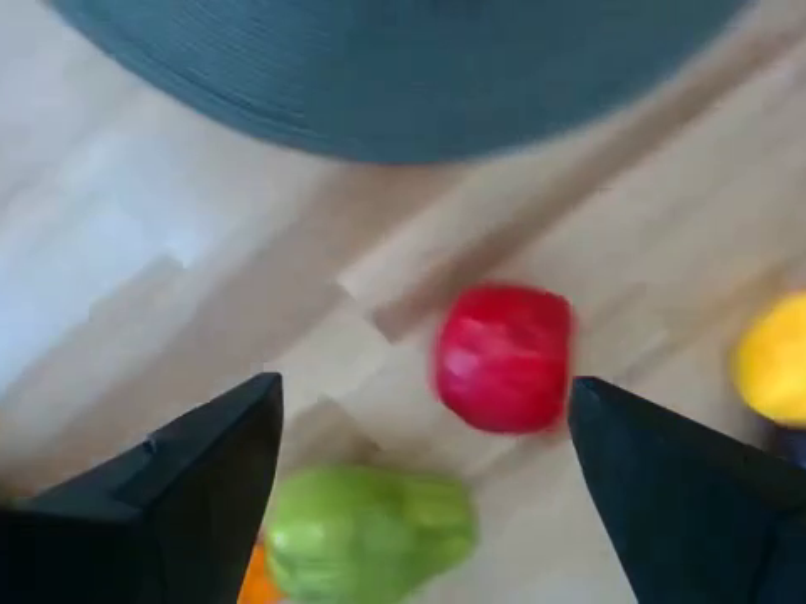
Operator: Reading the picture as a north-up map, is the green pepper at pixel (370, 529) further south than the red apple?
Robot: Yes.
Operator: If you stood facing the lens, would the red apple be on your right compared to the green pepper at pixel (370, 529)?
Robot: No.
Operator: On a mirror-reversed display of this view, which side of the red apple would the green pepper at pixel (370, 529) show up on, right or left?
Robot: Right.
